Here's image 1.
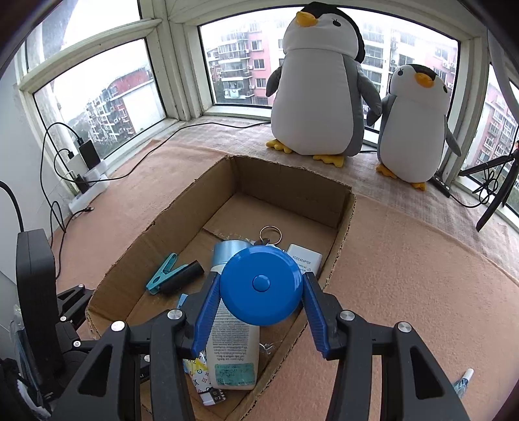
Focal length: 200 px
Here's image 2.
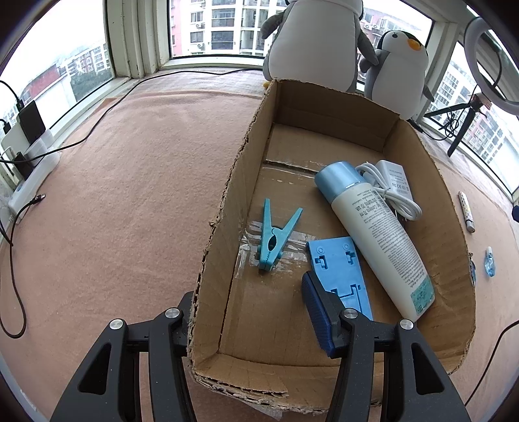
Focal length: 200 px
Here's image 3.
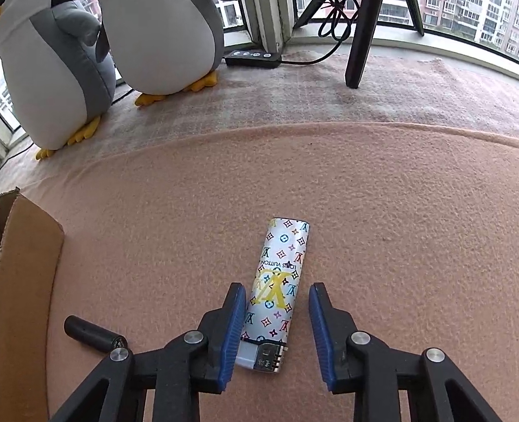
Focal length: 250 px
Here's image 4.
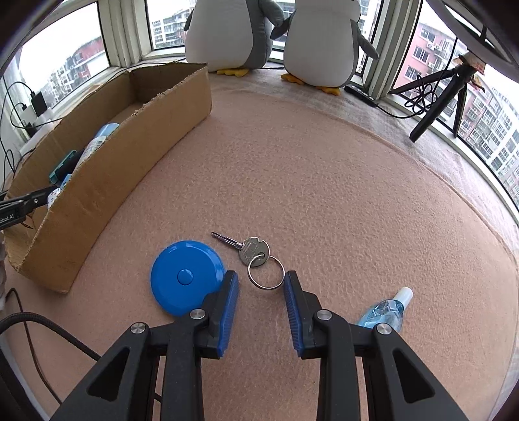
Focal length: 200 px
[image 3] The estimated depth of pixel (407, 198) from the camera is 0.142 metres.
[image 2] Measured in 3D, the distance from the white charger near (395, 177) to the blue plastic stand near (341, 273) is 0.117 metres.
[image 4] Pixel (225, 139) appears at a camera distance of 0.190 metres.
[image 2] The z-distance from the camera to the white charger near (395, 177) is 0.161 metres.
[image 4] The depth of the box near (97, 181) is 0.107 metres.
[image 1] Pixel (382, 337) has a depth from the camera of 0.063 metres.
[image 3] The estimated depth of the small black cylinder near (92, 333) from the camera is 0.117 metres.
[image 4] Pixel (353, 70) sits 0.229 metres from the camera.
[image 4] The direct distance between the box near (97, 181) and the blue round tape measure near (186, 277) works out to 0.098 metres.
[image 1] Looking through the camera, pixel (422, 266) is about 0.187 metres away.
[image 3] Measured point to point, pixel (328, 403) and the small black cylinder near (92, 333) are 0.142 metres apart.
